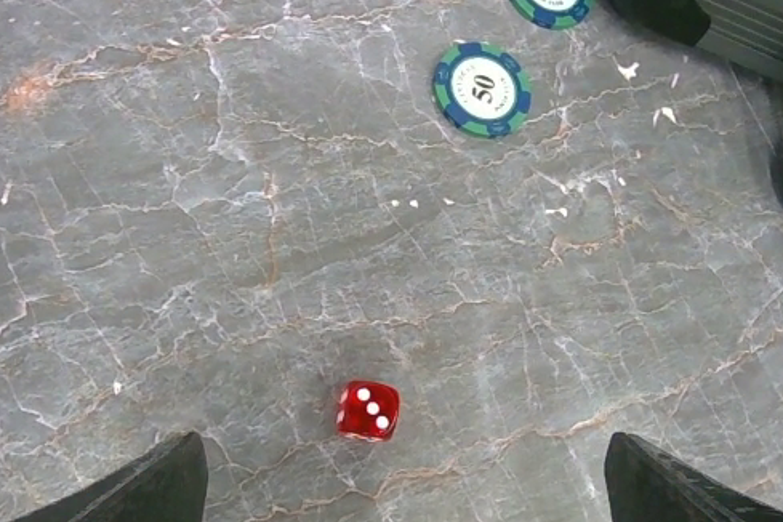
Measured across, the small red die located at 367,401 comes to 2 cm.
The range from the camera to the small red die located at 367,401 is 22 cm.
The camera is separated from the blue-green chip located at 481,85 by 27 cm.
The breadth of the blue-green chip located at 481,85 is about 4 cm.
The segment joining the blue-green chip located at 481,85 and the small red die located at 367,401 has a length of 14 cm.
